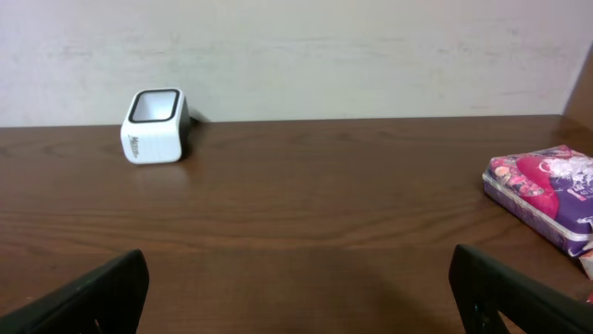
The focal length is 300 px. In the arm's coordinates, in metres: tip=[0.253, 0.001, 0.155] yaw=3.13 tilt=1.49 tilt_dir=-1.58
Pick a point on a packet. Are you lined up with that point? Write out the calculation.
Packet: at (547, 194)
Where the gripper would land if it went straight down: below the picture
Error right in the picture ~ 0.262 m
Error up in the picture ~ 0.197 m
Picture right, in the arm's axes = (cos(yaw), sin(yaw)) = (cos(3.13), sin(3.13)) = (-1.000, 0.012)
Picture up, in the arm's axes = (-sin(yaw), cos(yaw)) = (-0.012, -1.000)
Move = error right * picture right + error up * picture up = 0.262 * (-1.000, 0.012) + 0.197 * (-0.012, -1.000) = (-0.264, -0.194) m
New position = tip + move = (0.253, 0.001) + (-0.264, -0.194) = (-0.011, -0.193) m
Distance to move = sqrt((-0.264)**2 + (-0.194)**2) = 0.328 m
Lined up (within 0.02 m)? 0.328 >= 0.02, so no
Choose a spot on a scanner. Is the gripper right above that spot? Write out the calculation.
Scanner: at (155, 125)
Where the gripper would land if it went straight down: below the picture
Error right in the picture ~ -0.211 m
Error up in the picture ~ 0.346 m
Picture right, in the arm's axes = (cos(yaw), sin(yaw)) = (cos(3.13), sin(3.13)) = (-1.000, 0.012)
Picture up, in the arm's axes = (-sin(yaw), cos(yaw)) = (-0.012, -1.000)
Move = error right * picture right + error up * picture up = -0.211 * (-1.000, 0.012) + 0.346 * (-0.012, -1.000) = (0.207, -0.349) m
New position = tip + move = (0.253, 0.001) + (0.207, -0.349) = (0.460, -0.348) m
Distance to move = sqrt(0.207**2 + (-0.349)**2) = 0.406 m
Lined up (within 0.02 m)? 0.406 >= 0.02, so no
